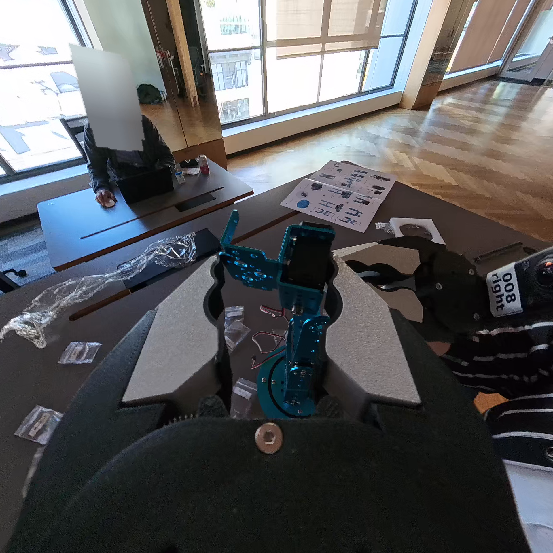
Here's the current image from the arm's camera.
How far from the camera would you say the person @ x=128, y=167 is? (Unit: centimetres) 176.5 cm
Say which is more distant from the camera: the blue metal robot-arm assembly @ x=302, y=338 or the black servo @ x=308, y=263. the blue metal robot-arm assembly
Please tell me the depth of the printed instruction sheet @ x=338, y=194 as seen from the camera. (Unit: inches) 31.1 in
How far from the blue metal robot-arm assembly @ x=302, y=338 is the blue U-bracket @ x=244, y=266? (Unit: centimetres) 10.1 cm
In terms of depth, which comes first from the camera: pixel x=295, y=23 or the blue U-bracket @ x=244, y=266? the blue U-bracket @ x=244, y=266
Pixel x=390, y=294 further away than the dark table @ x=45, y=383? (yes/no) no
